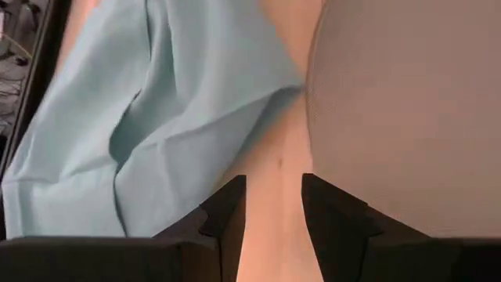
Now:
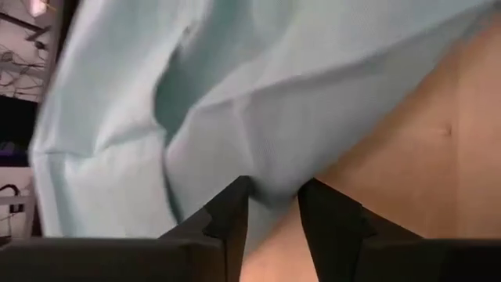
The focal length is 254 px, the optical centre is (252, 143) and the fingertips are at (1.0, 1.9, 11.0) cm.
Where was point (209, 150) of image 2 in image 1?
[146, 179]
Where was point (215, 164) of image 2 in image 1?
[149, 188]
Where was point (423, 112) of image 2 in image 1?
[269, 152]
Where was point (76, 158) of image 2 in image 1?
[44, 184]
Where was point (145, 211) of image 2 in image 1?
[99, 222]
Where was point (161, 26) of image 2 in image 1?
[119, 90]
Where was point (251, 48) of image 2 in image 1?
[175, 107]
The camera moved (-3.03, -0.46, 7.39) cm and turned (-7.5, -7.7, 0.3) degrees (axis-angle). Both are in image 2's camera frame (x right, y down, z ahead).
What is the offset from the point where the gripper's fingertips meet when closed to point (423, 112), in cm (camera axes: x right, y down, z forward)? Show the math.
Match in image 1: (269, 152)
Lens distortion: small
Without the rotation = (269, 152) rotated by (7.5, 7.7, -0.3) degrees = (304, 118)
Disparity in x = 304 - 423 = -119 px
Pixels from centre = 304 - 252 = 52 px
Depth = (focal length · move right - pixels from centre · move ahead) / disparity = (254 · (-3.03) - 52 · 7.39) / (-119) = (-769.62 - 384.28) / (-119) = -1153.9 / (-119) = 9.7 cm
Right of the camera = (x - centre x) · depth / focal length = (423 - 252) · 9.7 / 254 = 6.5 cm
Down from the camera = (y - centre y) · depth / focal length = (112 - 143) · 9.7 / 254 = -1.2 cm
Offset = (right, down, depth) - fingertips = (6.5, -1.2, 9.7) - (1.0, 1.9, 11.0) = (5.5, -3.1, -1.3) cm
Would the fingertips close on that exact spot? no
